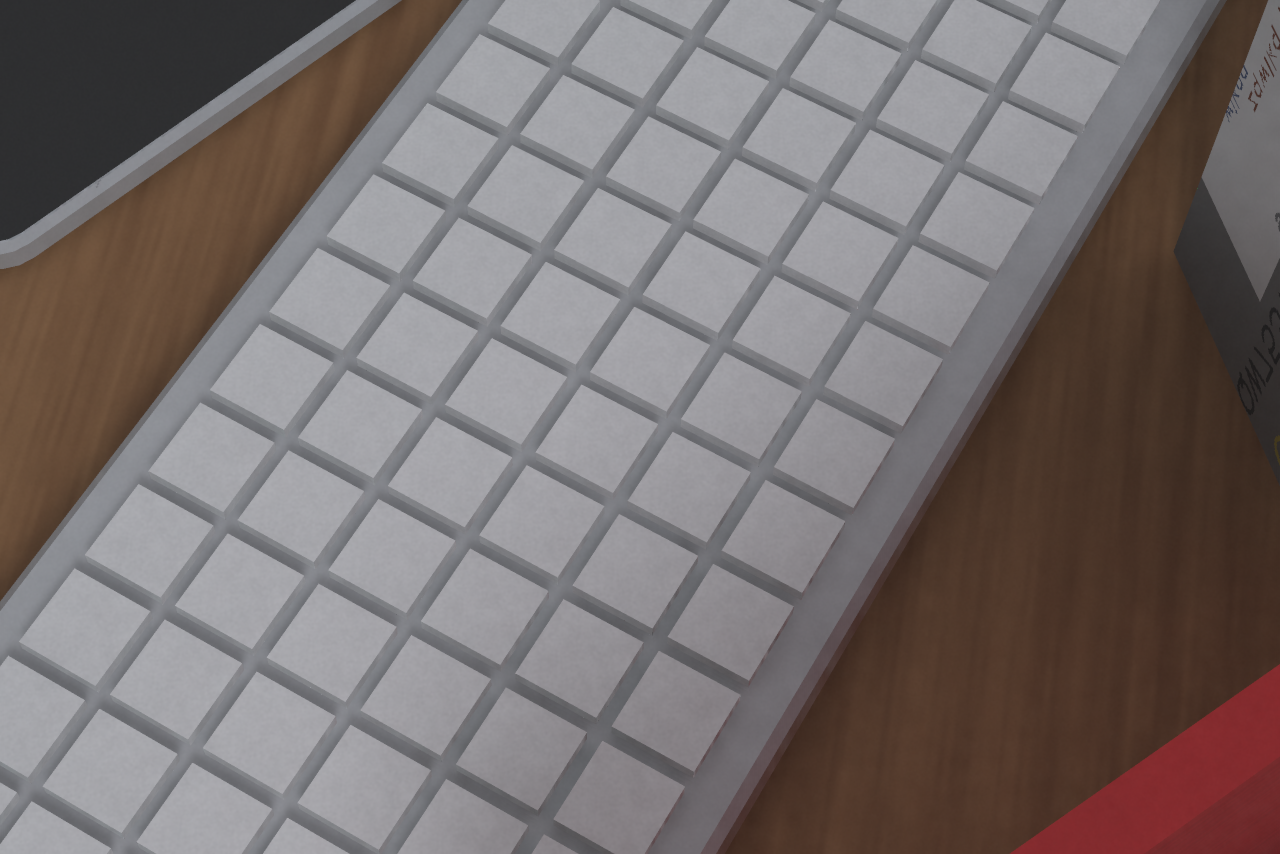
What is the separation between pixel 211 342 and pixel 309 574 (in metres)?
0.05

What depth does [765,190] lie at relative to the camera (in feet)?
1.57

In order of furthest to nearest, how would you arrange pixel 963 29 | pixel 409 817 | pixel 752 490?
pixel 963 29 > pixel 752 490 > pixel 409 817

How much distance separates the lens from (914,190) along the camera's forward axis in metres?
0.48

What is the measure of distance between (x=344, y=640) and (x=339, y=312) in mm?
65

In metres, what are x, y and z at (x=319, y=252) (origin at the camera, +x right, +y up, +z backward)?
(-0.059, 0.032, -0.470)

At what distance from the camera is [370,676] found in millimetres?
433

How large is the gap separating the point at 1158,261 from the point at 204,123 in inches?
7.40

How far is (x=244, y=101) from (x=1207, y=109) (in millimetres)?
192

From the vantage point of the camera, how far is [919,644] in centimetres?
45.3

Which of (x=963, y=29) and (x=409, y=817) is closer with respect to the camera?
(x=409, y=817)

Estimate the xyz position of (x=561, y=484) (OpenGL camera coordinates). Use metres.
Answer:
(-0.014, -0.010, -0.448)

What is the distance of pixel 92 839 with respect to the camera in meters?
0.42

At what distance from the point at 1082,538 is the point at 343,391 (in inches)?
5.40

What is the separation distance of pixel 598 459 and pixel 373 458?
4.0 cm

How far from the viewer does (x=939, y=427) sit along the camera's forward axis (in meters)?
0.46

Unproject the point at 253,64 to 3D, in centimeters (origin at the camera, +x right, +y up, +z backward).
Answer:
(-7.6, 7.2, -50.0)

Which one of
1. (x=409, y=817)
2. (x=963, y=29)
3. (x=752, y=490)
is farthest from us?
(x=963, y=29)

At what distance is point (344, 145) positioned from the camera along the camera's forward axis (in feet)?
1.65

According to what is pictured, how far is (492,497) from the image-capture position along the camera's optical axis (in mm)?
450

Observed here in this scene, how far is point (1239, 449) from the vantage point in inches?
18.60

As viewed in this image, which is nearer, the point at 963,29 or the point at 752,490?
the point at 752,490

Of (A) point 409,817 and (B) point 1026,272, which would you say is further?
(B) point 1026,272
